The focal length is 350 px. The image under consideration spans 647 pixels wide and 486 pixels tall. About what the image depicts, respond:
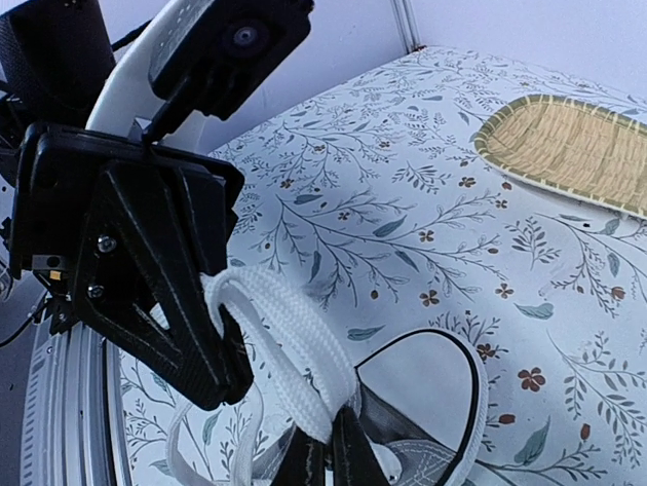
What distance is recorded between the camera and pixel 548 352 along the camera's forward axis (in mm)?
179

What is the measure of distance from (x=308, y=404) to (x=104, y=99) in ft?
0.41

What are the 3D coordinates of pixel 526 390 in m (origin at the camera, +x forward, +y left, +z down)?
(0.170, -0.119, 0.087)

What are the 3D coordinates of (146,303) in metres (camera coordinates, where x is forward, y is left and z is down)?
(0.120, 0.067, 0.023)

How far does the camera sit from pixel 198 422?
223 mm

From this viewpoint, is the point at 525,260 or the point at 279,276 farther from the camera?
the point at 279,276

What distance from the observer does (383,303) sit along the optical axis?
0.25 metres

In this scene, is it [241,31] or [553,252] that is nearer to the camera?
[241,31]

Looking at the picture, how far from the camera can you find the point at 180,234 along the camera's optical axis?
0.331ft

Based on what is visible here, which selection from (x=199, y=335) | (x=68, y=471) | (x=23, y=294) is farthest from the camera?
(x=23, y=294)

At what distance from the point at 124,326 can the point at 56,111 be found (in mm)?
111

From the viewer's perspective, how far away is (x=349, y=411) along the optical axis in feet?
0.28

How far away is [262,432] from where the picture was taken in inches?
8.05

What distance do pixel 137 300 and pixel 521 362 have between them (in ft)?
0.69

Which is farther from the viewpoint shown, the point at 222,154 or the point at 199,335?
the point at 222,154

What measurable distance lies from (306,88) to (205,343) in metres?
0.67

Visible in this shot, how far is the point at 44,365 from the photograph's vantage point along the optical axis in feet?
1.05

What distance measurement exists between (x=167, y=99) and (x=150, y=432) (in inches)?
9.81

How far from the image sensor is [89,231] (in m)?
0.10

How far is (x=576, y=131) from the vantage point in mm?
290

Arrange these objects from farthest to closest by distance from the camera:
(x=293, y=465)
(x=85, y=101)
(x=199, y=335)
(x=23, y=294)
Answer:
1. (x=23, y=294)
2. (x=85, y=101)
3. (x=199, y=335)
4. (x=293, y=465)

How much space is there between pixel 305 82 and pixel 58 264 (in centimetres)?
64.0

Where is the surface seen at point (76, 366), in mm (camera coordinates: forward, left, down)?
(304, 273, 136)
